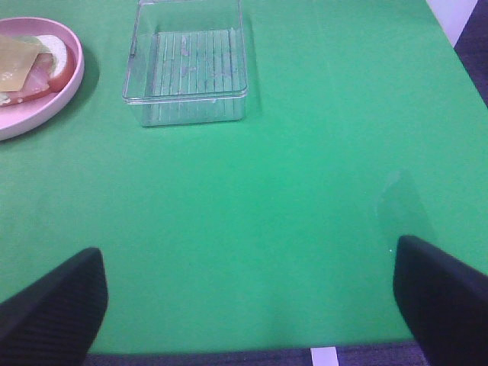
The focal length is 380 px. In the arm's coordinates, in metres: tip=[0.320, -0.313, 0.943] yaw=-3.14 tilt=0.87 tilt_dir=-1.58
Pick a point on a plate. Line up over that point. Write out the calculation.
Plate: at (46, 103)
Spot straight below the gripper: (232, 338)
Gap right in the picture: about -0.219 m
Gap up in the picture: about 0.256 m
Picture right, in the arm's axes = (cos(yaw), sin(yaw)) = (cos(-3.14), sin(-3.14)) = (-1.000, -0.002)
Picture up, in the arm's axes = (-sin(yaw), cos(yaw)) = (0.002, -1.000)
Move = gap right * picture right + gap up * picture up = -0.219 * (-1.000, -0.002) + 0.256 * (0.002, -1.000) = (0.220, -0.256) m
Target = tip + move = (0.320, -0.313) + (0.220, -0.256) = (0.540, -0.569) m
Distance to move = sqrt(0.220^2 + (-0.256)^2) = 0.338 m
Already lined up (within 0.02 m)? 0.338 >= 0.02, so no
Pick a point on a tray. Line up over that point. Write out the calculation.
Tray: at (187, 106)
Spot straight below the gripper: (232, 338)
Gap right in the picture: about -0.052 m
Gap up in the picture: about 0.229 m
Picture right, in the arm's axes = (cos(yaw), sin(yaw)) = (cos(-3.14), sin(-3.14)) = (-1.000, -0.002)
Picture up, in the arm's axes = (-sin(yaw), cos(yaw)) = (0.002, -1.000)
Move = gap right * picture right + gap up * picture up = -0.052 * (-1.000, -0.002) + 0.229 * (0.002, -1.000) = (0.052, -0.229) m
Target = tip + move = (0.320, -0.313) + (0.052, -0.229) = (0.372, -0.542) m
Distance to move = sqrt(0.052^2 + (-0.229)^2) = 0.235 m
Already lined up (within 0.02 m)? 0.235 >= 0.02, so no
